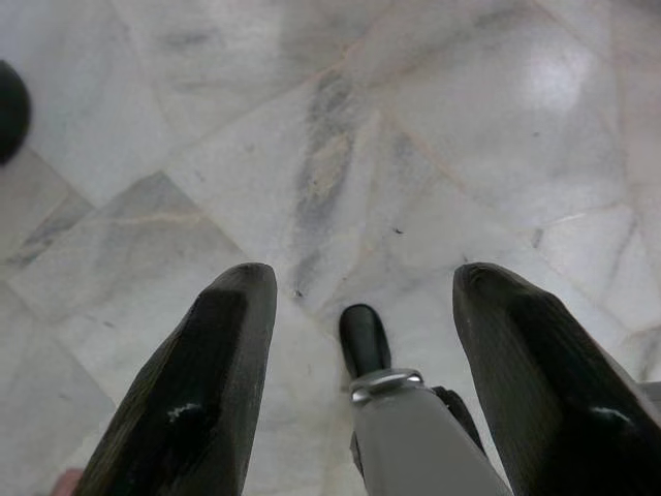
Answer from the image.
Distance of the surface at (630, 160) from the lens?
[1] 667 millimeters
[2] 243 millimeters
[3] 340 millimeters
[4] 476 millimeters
1
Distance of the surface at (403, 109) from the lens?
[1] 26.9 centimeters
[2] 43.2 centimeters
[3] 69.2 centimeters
3
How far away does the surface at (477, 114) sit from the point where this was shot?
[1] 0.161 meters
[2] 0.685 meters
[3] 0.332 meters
2
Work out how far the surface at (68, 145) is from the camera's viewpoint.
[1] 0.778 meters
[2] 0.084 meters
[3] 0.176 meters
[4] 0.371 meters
1
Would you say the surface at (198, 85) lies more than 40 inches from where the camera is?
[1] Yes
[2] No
2
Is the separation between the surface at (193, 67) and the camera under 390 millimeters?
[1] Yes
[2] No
2
